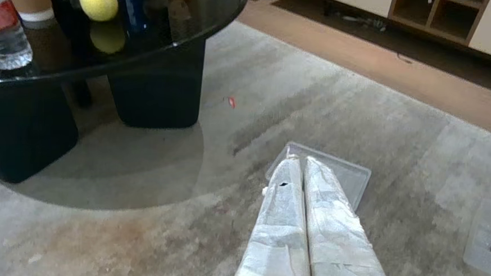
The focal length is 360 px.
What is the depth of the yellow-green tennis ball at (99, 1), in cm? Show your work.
Real size ~ 6.7 cm
Endpoints: (79, 1), (117, 1)
Apparent size = 117 - 79 = 38 px
Depth = focal length * real size / apparent size = 360 * 6.7 / 38 = 63.5 cm
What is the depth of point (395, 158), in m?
1.155
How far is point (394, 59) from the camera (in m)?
1.636
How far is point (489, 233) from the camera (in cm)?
96.9
